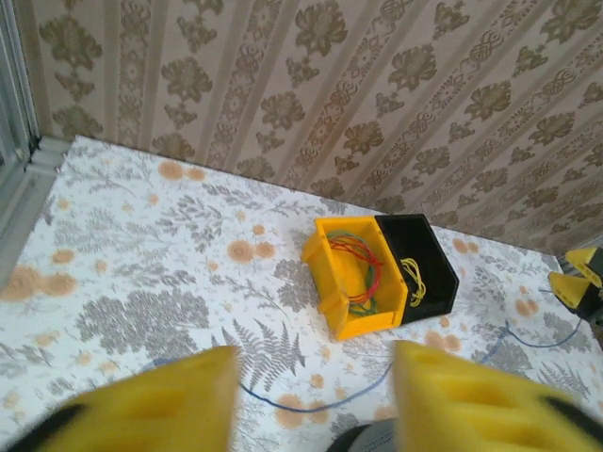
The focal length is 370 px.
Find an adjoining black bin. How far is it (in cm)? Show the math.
Position in the image: (409, 234)
Opposite edges: (407, 215), (433, 315)
Size in the image = sqrt((433 - 407)^2 + (315 - 215)^2) = 103 px
True size: about 18.1 cm
Depth = focal length * true size / size in the image = 370 * 18.1 / 103 = 65.0 cm
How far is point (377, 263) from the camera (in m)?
0.602
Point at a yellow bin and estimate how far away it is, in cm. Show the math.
Position in the image: (337, 273)
Opposite edges: (336, 217), (373, 330)
Size in the image = sqrt((373 - 336)^2 + (330 - 217)^2) = 119 px
True size: about 18.3 cm
Depth = focal length * true size / size in the image = 370 * 18.3 / 119 = 56.9 cm
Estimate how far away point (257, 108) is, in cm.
55.0
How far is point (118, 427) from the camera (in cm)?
5.9
